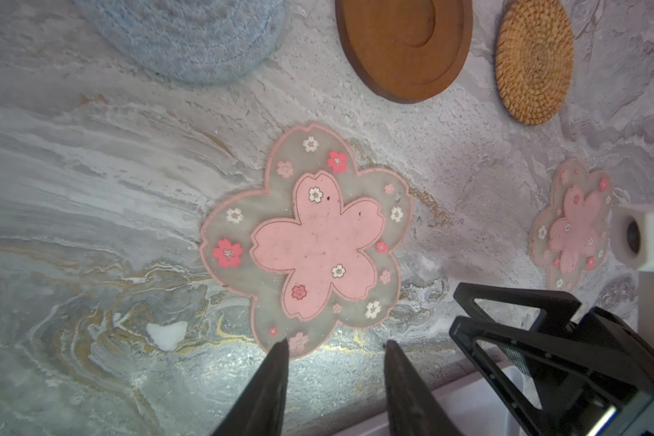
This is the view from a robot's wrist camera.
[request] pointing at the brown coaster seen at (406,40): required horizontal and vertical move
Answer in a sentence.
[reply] That's 52 mm to the right and 113 mm up.
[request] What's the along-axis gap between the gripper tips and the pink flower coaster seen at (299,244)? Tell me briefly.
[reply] Around 84 mm to go.
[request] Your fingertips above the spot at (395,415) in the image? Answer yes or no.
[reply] Yes.
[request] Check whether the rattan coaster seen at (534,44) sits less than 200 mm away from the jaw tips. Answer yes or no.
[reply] no
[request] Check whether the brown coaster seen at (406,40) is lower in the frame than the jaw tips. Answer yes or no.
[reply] No.
